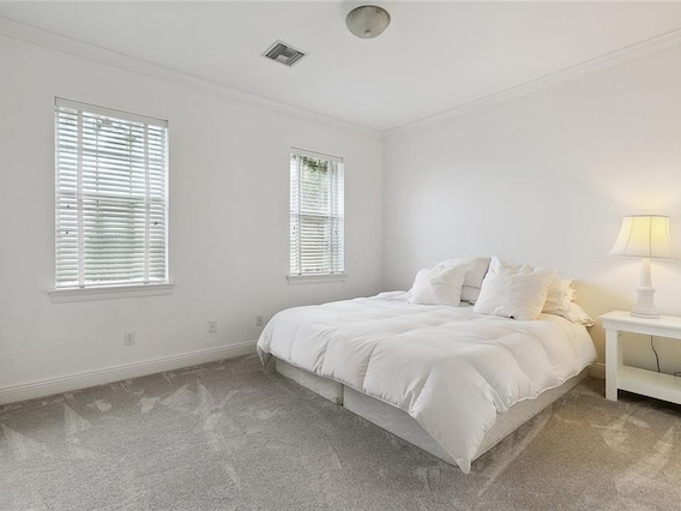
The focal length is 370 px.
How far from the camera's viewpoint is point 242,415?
7.84ft

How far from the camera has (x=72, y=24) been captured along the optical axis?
101 inches

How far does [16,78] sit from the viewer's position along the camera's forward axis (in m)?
2.58

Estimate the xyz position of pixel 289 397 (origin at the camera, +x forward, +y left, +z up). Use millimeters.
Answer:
(2661, 371, -1035)

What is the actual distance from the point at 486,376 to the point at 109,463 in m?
1.97

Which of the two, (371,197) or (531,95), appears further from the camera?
(371,197)

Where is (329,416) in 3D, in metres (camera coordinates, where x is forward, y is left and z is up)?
(2.36, 0.07, -1.04)

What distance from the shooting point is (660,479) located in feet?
5.68

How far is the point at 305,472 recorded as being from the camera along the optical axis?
1797 mm

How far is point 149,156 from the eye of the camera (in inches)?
124

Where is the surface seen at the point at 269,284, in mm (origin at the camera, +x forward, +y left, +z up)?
(3919, 765, -315)

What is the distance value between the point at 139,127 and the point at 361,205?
8.65 ft

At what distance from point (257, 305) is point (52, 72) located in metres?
2.52

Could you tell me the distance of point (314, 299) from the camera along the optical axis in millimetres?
4325

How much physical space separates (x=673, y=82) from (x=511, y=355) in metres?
2.52

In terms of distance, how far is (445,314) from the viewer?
2.91 m

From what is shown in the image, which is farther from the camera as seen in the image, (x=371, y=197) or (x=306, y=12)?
(x=371, y=197)

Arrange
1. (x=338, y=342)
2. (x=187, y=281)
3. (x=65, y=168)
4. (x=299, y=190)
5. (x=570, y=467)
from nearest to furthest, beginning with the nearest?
(x=570, y=467), (x=338, y=342), (x=65, y=168), (x=187, y=281), (x=299, y=190)

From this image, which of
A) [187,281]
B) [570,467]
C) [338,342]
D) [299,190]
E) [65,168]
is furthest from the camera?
[299,190]

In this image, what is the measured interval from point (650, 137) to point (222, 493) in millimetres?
3763

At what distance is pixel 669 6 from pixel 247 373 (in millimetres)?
4046

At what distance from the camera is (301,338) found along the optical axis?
2.65 meters

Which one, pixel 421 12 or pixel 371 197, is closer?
pixel 421 12
